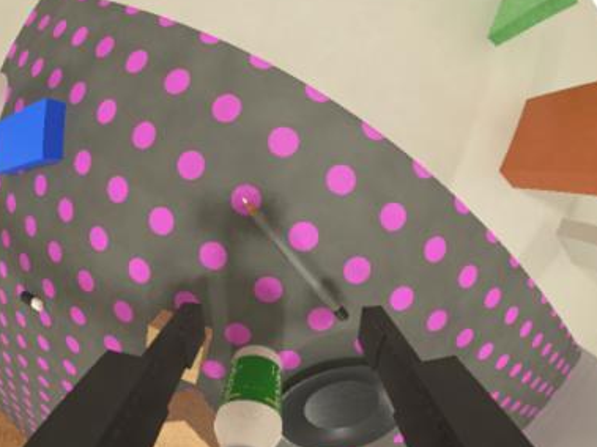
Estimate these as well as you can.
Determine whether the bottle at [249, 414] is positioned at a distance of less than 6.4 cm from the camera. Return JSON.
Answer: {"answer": false}
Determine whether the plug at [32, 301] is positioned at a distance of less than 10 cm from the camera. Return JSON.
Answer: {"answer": false}
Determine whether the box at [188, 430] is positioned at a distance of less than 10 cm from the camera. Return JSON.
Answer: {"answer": false}
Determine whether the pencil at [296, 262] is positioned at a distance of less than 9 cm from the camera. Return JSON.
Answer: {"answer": false}
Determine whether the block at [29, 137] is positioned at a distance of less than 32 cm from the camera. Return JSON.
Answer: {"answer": true}
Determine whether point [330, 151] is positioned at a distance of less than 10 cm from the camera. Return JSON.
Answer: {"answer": false}
